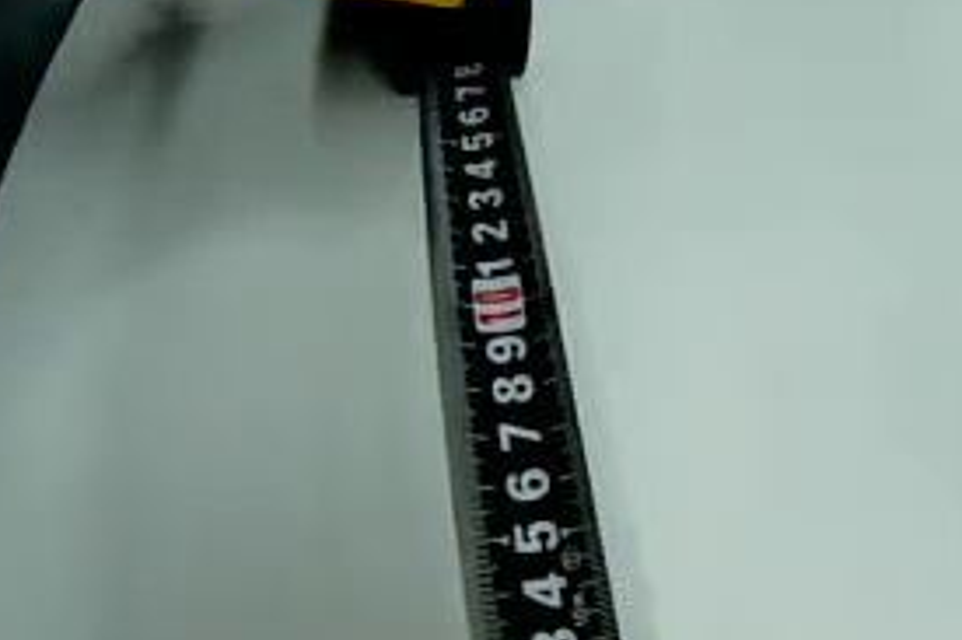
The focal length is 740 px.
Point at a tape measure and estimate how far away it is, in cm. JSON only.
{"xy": [543, 603], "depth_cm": 11.7}
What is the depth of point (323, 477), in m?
0.143
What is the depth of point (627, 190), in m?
0.170
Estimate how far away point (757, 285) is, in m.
0.159
